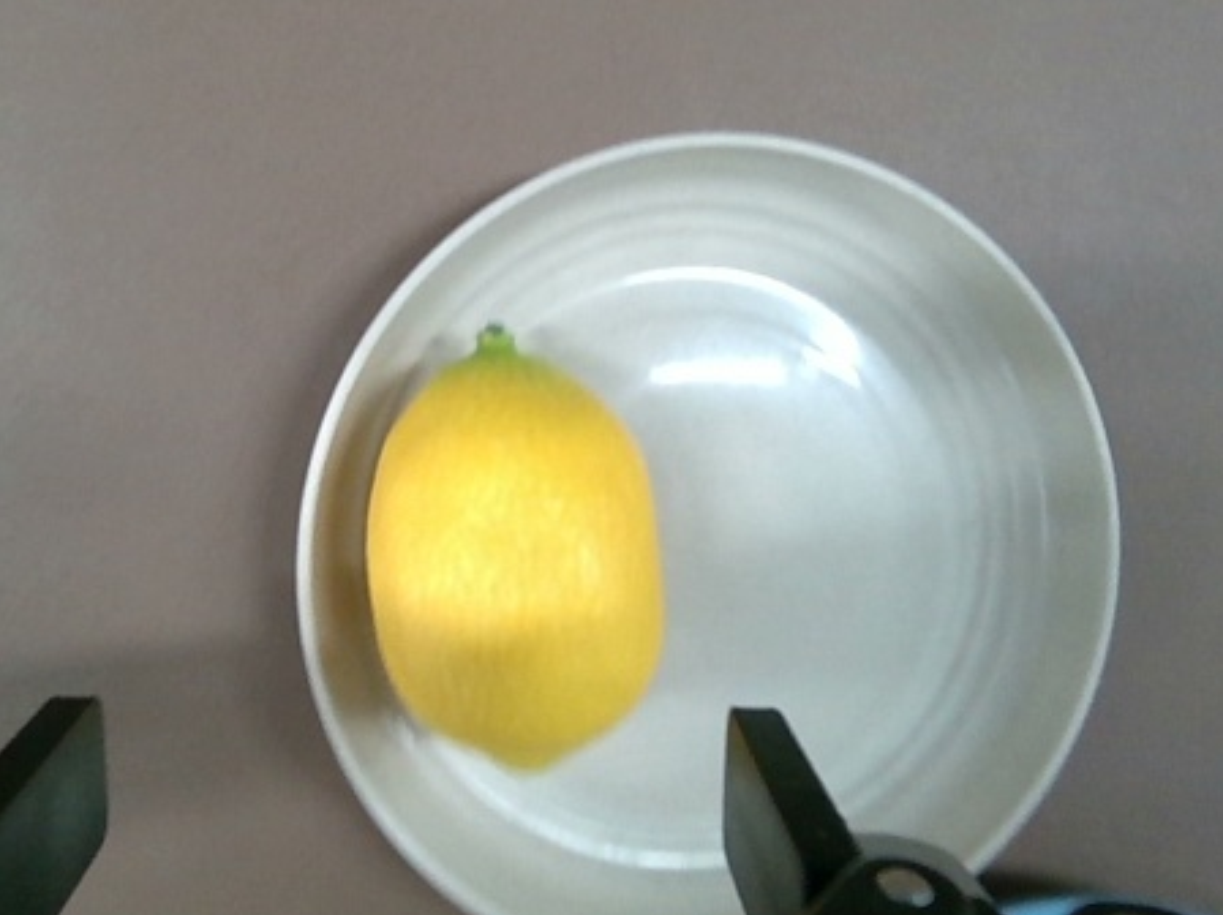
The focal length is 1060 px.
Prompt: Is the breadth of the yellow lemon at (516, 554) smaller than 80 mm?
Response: yep

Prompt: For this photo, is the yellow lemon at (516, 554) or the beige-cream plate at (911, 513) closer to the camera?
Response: the yellow lemon

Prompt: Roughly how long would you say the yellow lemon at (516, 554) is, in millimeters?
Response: 89 mm

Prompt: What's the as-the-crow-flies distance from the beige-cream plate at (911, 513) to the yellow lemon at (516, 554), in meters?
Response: 0.120 m

